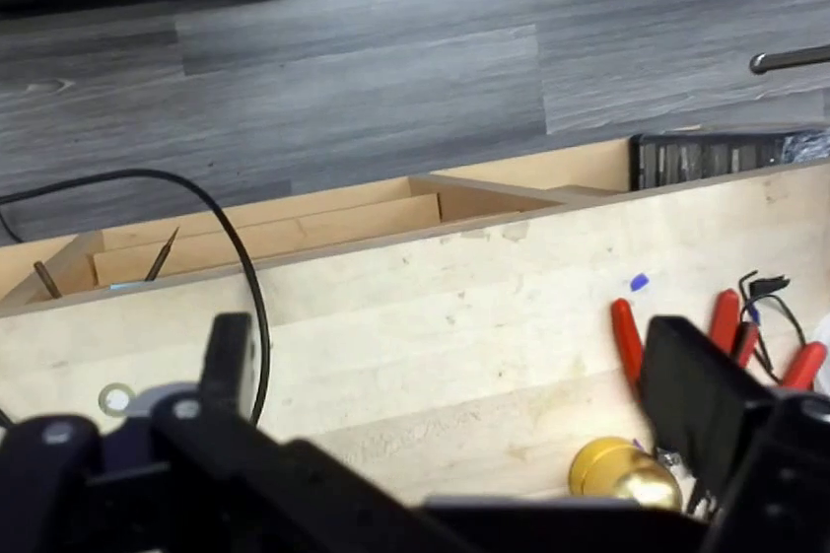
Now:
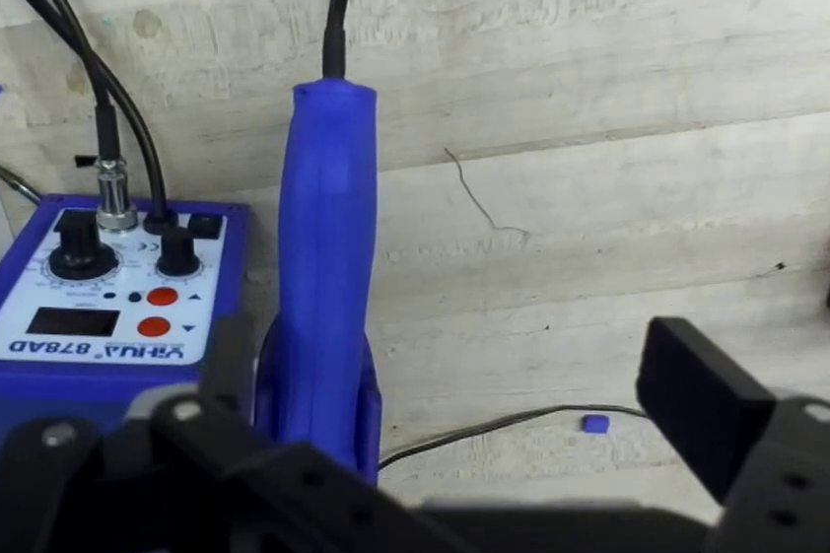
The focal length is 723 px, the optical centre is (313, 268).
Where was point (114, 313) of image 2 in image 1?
out of view
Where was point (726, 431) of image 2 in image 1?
on the gripper
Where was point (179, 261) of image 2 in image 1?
out of view
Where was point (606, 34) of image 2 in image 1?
[385, 467]
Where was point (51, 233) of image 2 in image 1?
out of view
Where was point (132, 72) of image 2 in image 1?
hidden
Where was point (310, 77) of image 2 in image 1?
hidden
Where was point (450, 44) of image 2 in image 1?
hidden
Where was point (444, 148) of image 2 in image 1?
hidden
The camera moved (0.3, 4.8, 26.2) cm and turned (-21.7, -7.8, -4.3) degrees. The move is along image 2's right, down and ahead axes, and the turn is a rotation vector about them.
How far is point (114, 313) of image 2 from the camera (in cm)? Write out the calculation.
Match in image 1: out of view, so can't triangulate
Depth by eye ≈ 27.8 cm
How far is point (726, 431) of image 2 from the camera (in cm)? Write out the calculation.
Match in image 1: it moves with the camera, so can't triangulate
Depth by eye ≈ 12.8 cm
